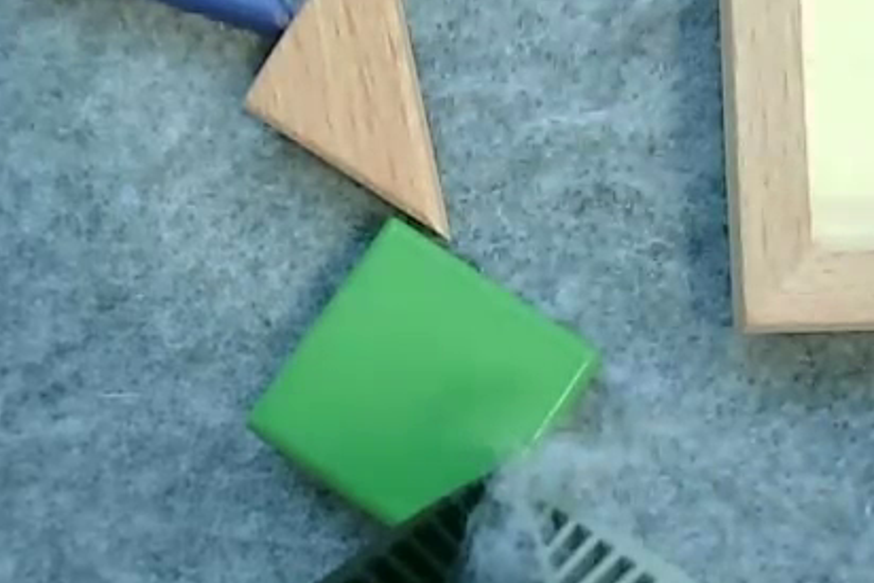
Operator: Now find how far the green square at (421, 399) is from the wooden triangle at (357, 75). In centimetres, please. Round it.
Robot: 5 centimetres
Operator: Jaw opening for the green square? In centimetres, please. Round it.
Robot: 3 centimetres
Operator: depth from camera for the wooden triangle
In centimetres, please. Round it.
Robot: 13 centimetres
